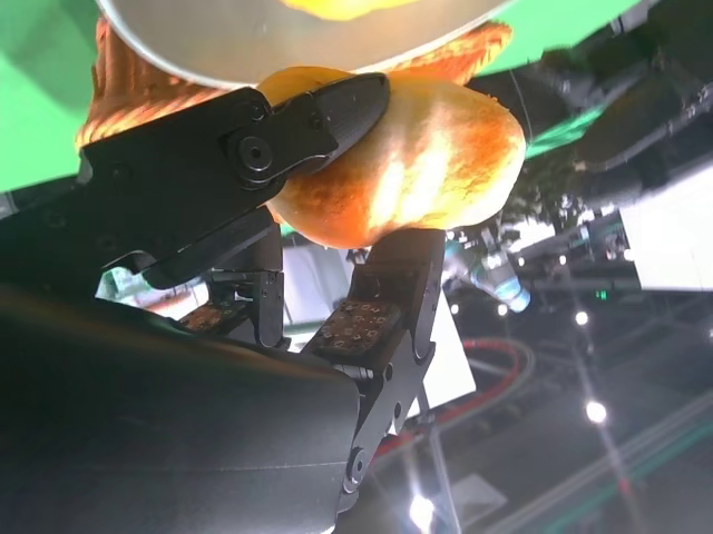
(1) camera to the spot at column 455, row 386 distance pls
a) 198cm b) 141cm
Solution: a
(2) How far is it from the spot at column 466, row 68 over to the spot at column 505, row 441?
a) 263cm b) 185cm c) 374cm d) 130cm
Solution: c
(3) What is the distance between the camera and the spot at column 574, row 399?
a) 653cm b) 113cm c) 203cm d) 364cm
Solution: d
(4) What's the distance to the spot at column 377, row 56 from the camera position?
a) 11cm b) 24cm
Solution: b
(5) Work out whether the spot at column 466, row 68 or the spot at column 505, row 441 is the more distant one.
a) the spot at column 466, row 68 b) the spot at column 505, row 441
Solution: b
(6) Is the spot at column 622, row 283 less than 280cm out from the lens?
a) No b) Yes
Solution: a
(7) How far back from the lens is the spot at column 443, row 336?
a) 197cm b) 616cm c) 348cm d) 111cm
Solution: a
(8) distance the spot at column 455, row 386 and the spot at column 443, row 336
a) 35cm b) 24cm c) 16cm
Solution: b
